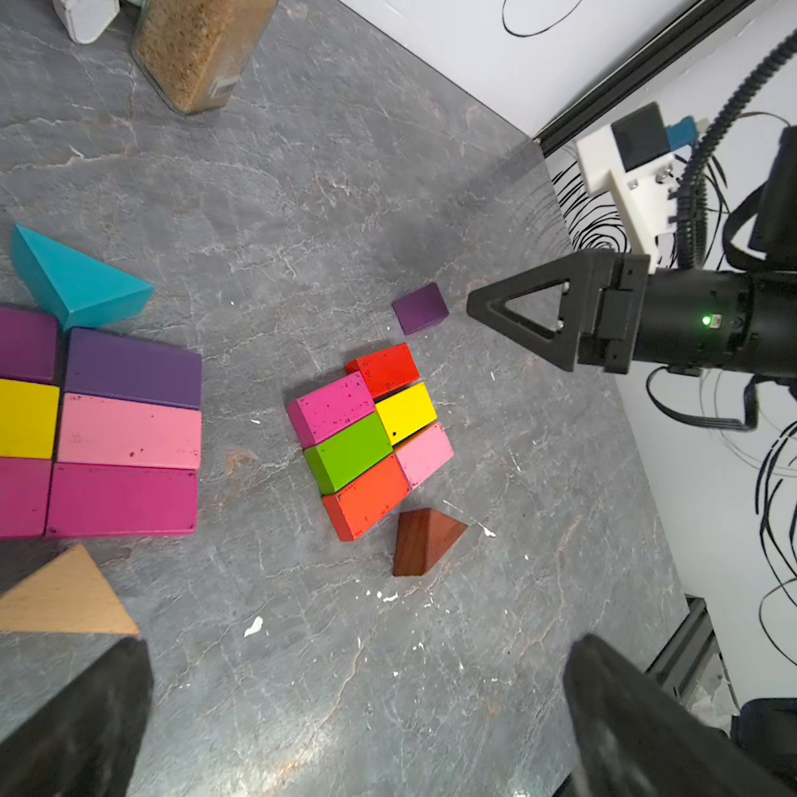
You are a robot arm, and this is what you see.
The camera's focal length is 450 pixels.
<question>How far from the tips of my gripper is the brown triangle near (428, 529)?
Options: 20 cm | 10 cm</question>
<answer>20 cm</answer>
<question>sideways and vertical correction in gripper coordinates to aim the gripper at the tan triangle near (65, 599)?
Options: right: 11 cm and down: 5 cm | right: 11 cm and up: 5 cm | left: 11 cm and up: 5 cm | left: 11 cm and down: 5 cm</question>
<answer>left: 11 cm and down: 5 cm</answer>
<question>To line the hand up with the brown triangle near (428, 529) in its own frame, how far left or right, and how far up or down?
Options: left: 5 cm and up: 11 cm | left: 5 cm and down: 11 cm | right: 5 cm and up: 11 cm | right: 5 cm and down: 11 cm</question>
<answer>right: 5 cm and down: 11 cm</answer>
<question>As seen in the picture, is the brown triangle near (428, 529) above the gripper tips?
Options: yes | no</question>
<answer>yes</answer>
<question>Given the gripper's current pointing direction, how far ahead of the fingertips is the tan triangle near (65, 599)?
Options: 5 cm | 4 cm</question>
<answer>5 cm</answer>
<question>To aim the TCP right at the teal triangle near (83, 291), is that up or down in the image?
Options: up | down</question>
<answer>up</answer>
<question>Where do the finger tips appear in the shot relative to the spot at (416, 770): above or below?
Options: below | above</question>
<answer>above</answer>
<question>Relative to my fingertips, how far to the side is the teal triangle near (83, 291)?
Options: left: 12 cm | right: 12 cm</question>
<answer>left: 12 cm</answer>
